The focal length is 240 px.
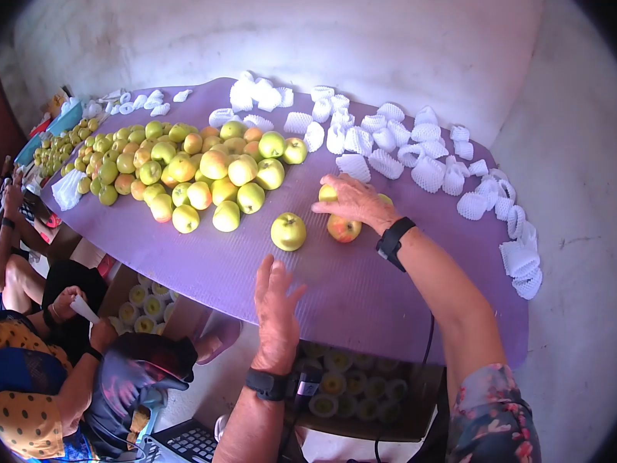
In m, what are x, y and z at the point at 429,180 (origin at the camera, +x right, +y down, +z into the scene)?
(0.297, -0.128, 0.519)

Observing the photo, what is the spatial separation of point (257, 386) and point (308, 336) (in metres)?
0.134

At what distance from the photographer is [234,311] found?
14.75 inches

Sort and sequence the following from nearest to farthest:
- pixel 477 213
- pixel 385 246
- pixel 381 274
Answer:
1. pixel 385 246
2. pixel 381 274
3. pixel 477 213

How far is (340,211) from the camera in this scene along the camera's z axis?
397mm

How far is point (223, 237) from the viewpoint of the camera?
0.452m

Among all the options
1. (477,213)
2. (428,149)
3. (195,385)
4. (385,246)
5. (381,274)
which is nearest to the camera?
(385,246)

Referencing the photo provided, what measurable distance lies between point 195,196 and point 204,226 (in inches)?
2.55

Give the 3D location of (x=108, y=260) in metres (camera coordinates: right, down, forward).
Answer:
(-0.943, 0.129, 0.817)

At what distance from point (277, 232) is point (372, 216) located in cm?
16.6

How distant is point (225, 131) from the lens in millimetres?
565

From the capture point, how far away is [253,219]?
475 mm

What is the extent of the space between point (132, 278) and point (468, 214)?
104.1cm

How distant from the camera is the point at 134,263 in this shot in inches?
16.30

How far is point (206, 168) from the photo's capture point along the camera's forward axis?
1.439ft

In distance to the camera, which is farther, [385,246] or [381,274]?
[381,274]

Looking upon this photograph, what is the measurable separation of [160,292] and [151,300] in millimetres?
50

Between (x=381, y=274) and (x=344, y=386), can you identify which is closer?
(x=381, y=274)

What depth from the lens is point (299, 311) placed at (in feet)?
1.241

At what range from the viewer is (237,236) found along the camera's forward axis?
0.454m

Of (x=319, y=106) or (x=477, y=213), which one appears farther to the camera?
(x=319, y=106)

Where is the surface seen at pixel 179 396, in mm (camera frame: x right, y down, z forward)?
(-461, 588, 599)

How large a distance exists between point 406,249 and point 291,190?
0.296m
